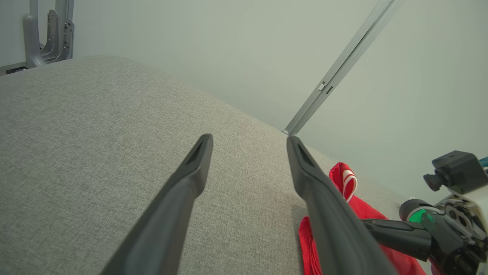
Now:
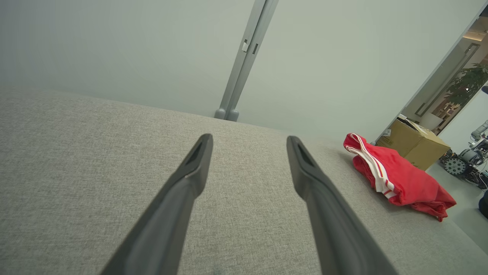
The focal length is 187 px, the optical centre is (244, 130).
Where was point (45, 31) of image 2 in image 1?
[188, 47]
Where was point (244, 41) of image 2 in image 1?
[322, 82]
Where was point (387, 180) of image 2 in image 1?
hidden
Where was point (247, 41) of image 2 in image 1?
[324, 83]
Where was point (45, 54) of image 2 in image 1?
[182, 60]
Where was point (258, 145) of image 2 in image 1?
[320, 163]
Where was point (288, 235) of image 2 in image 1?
hidden
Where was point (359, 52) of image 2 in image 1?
[429, 114]
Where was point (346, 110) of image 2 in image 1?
[404, 165]
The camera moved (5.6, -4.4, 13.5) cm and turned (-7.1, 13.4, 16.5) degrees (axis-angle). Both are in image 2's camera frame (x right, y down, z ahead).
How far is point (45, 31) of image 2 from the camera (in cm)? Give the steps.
In image 1: (188, 47)
Lens distortion: too large to triangulate
Depth ≈ 43.1 cm
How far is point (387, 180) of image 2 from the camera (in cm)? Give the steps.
In image 1: hidden, so can't triangulate
Depth ≈ 31.1 cm
